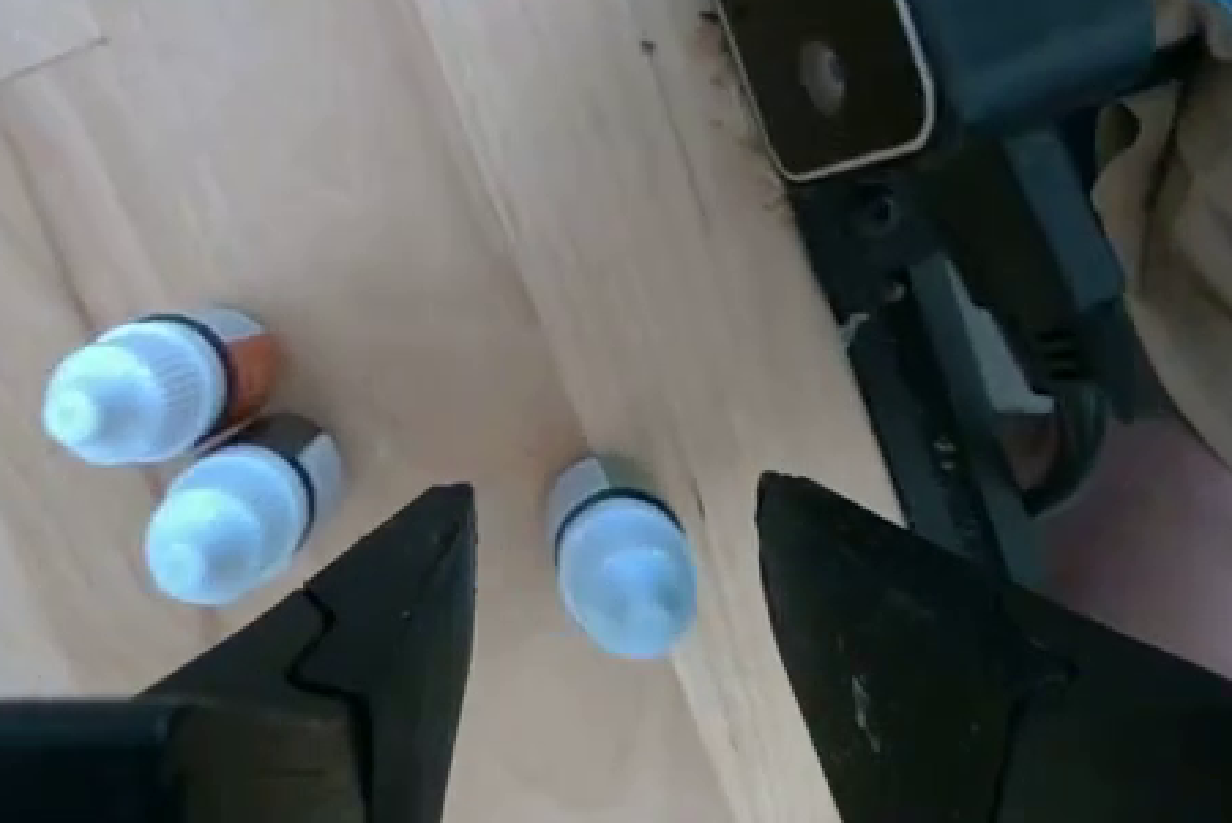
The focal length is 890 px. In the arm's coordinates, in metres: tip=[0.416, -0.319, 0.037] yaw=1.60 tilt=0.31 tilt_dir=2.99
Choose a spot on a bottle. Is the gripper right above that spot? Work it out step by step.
Bottle: pixel (159, 386)
Where the gripper would land: (610, 501)
Error right in the picture ≈ -0.054 m
Error up in the picture ≈ 0.016 m
Picture right, in the arm's axes = (cos(yaw), sin(yaw)) = (cos(1.60), sin(1.60)) = (-0.029, 1.000)
Picture up, in the arm's axes = (-sin(yaw), cos(yaw)) = (-1.000, -0.029)
Move = error right * picture right + error up * picture up = -0.054 * (-0.029, 1.000) + 0.016 * (-1.000, -0.029) = (-0.014, -0.054) m
Target = tip + move = (0.416, -0.319) + (-0.014, -0.054) = (0.402, -0.373) m
Distance to move = sqrt((-0.014)^2 + (-0.054)^2) = 0.056 m
Lined up (within 0.02 m)? 0.056 >= 0.02, so no
